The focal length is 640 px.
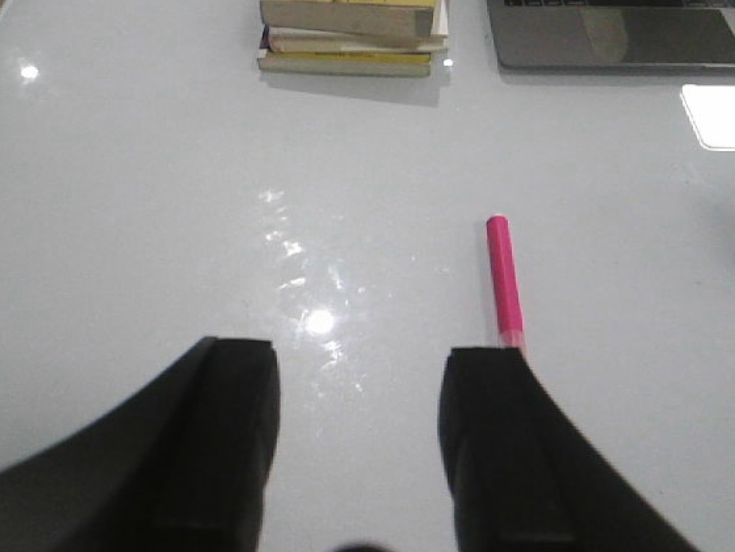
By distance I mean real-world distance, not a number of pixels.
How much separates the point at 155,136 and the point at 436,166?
0.746 ft

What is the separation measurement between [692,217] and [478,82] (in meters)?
0.208

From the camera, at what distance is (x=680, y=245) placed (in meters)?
0.459

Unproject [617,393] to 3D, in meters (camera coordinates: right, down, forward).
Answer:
(0.150, 0.070, 0.395)

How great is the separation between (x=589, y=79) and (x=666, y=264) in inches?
7.87

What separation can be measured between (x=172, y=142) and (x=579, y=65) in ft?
1.162

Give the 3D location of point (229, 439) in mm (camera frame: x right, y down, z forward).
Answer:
(-19, 22, 91)

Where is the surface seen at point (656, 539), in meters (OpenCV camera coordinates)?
(0.032, 0.029, 0.073)

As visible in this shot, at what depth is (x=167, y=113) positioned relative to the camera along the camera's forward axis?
0.531m

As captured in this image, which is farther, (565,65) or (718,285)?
(565,65)

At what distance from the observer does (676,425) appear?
1.262 feet

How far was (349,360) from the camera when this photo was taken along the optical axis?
0.405m

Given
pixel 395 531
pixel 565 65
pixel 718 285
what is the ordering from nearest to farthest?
pixel 395 531
pixel 718 285
pixel 565 65

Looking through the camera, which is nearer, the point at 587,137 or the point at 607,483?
the point at 607,483

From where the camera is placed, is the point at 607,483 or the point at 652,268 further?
the point at 652,268

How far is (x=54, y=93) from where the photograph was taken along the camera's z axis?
0.543 metres

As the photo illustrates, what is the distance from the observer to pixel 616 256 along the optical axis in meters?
0.452

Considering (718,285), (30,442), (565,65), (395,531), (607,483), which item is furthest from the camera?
(565,65)

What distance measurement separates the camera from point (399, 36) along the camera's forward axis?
1.758 feet

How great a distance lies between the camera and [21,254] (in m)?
0.448

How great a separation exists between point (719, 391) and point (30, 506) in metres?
0.414

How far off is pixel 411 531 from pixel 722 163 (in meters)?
0.372

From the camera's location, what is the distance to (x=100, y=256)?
1.466ft
